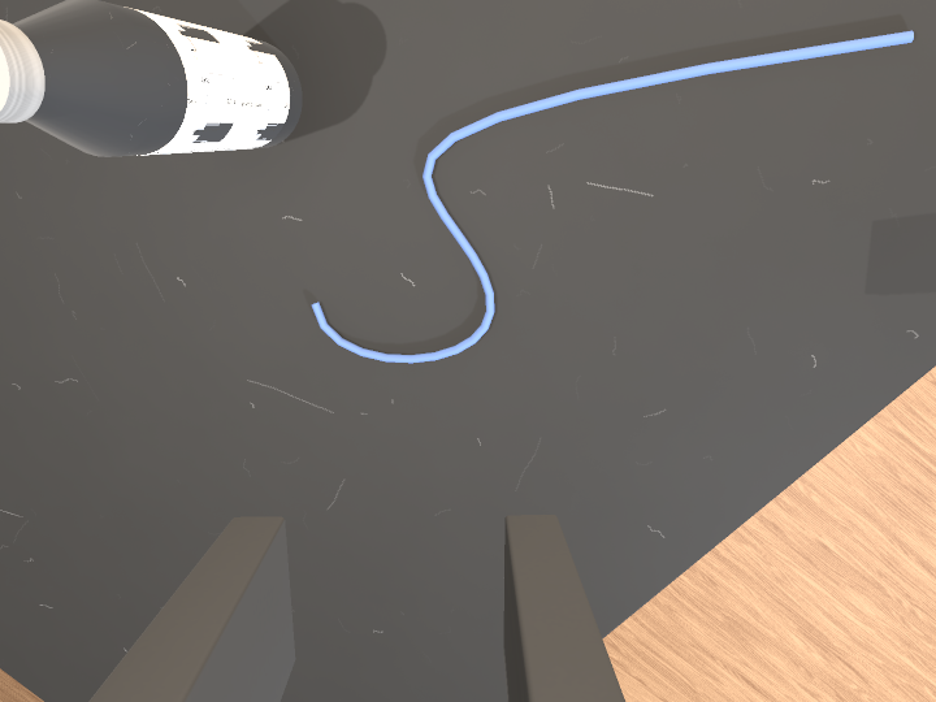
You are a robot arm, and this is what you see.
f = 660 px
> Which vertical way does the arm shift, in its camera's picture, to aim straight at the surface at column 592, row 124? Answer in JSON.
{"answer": "up"}
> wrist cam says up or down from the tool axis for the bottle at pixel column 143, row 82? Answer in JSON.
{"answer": "up"}
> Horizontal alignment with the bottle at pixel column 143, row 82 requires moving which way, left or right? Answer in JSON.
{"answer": "left"}
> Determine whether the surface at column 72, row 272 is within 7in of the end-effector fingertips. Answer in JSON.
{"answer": false}
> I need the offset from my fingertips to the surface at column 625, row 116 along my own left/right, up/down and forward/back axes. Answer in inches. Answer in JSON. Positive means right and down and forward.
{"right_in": 3.5, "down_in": -3.6, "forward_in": 9.9}
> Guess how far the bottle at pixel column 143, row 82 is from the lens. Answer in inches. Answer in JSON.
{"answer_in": 9.1}
